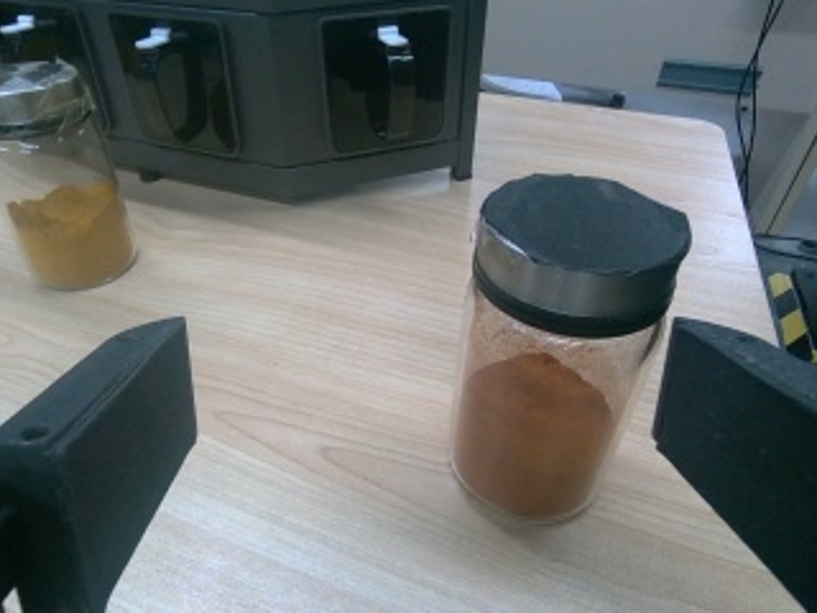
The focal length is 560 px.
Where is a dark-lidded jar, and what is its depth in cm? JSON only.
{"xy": [583, 246], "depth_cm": 15.5}
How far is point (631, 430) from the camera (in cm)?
25.2
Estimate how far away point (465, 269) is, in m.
0.360
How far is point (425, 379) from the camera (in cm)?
28.1
